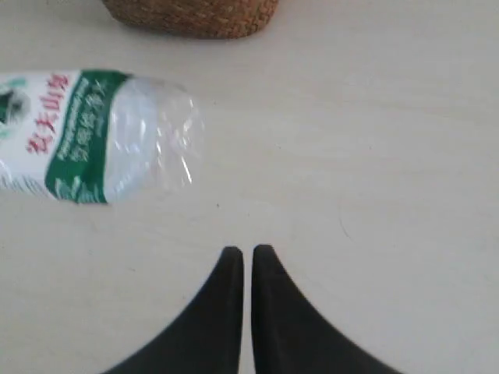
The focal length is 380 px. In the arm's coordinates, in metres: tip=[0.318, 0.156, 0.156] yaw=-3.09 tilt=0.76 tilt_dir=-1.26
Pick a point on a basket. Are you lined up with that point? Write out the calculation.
Basket: at (195, 19)
Spot straight below the gripper: (297, 300)
Offset right in the image ≈ -0.075 m
Offset up in the image ≈ 0.226 m
Image right, in the arm's axes = (cos(yaw), sin(yaw)) = (cos(-3.09), sin(-3.09)) = (-0.999, -0.052)
Image up, in the arm's axes = (-sin(yaw), cos(yaw)) = (0.052, -0.999)
Move = offset right × image right + offset up × image up = -0.075 × (-0.999, -0.052) + 0.226 × (0.052, -0.999) = (0.087, -0.222) m
New position = tip + move = (0.318, 0.156) + (0.087, -0.222) = (0.405, -0.066) m
Length of the move = √(0.087² + (-0.222)²) = 0.238 m
Lined up (within 0.02 m)? 0.238 ≥ 0.02, so no
